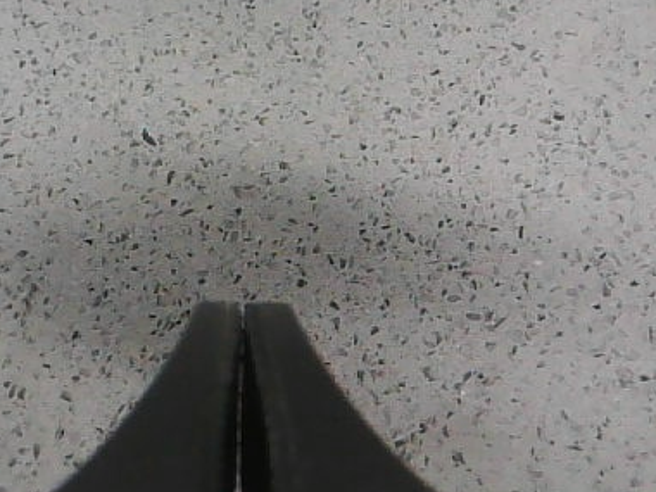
Question: Checking: how far is the point at (610, 21) from the point at (83, 189) in centimeters?
Answer: 16.4 centimetres

Question: Let me know whether the point at (166, 206) is farther from the camera than 10 centimetres. Reply YES or NO.
Answer: YES

Question: The point at (508, 109) — depth in centimeters?
Answer: 25.1 centimetres

Question: How much depth separates the point at (109, 380) from the point at (610, 21) in centimeters?
Answer: 3.5 centimetres

Question: The point at (460, 434) is how far from the camera in centimeters?
Answer: 23.0 centimetres

Question: Estimate depth: the point at (603, 347). (in centimeters)
Answer: 23.8 centimetres

Question: How far would I have to move to get from the point at (166, 206) to the point at (508, 109) in a straight line in centimeters?
Answer: 10.3 centimetres

